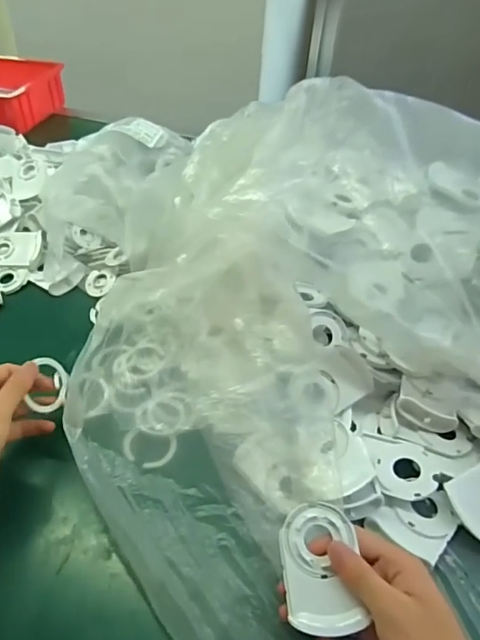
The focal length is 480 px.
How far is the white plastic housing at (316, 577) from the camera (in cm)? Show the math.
Edge pixels: (314, 502), (332, 637)
Actual size ~ 9.9 cm
Apparent size = sqrt((332 - 314)**2 + (637 - 502)**2) = 136 px
Depth = focal length * actual size / apparent size = 480 * 9.9 / 136 = 34.9 cm
